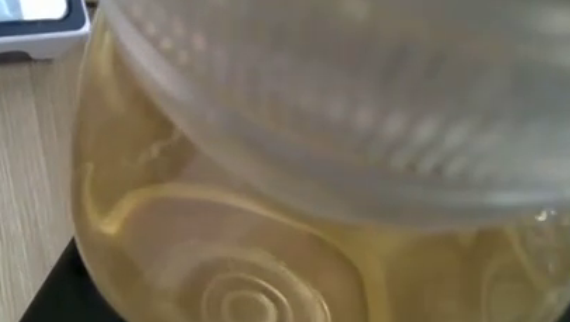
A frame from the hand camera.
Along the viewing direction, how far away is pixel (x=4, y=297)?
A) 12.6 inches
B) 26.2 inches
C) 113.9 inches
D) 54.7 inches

A)

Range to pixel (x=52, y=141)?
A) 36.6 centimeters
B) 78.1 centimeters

A)

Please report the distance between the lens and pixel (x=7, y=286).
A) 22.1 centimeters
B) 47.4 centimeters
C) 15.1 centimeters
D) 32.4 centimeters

D)

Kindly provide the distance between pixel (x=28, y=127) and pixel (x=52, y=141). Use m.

0.022 meters

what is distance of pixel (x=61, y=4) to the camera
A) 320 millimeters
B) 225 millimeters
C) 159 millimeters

A)

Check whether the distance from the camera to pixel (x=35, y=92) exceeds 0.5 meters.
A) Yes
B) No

B)

